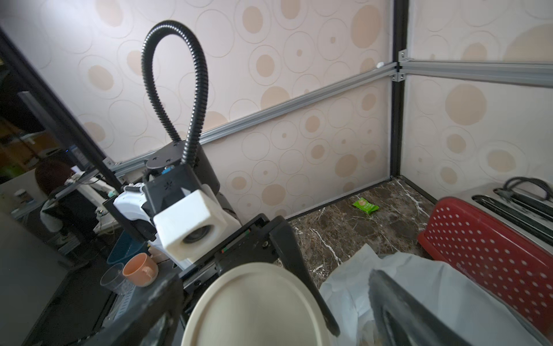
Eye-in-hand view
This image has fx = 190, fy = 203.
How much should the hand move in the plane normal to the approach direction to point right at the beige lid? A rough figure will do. 1 centimetre left and 3 centimetres down in the gripper's own frame.
